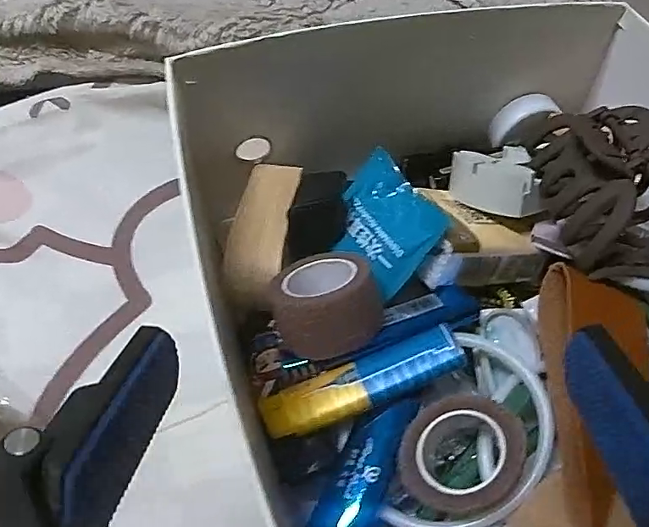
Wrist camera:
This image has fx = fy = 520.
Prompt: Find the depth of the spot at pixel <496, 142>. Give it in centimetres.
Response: 30cm.

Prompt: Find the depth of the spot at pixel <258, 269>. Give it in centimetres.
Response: 21cm.

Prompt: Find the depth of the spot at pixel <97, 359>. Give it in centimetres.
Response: 25cm.

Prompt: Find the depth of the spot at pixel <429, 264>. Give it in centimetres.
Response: 22cm.

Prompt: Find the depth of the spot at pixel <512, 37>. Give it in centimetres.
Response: 25cm.

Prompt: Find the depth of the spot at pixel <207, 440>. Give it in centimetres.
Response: 23cm.

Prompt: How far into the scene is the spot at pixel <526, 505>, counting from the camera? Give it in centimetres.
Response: 16cm.

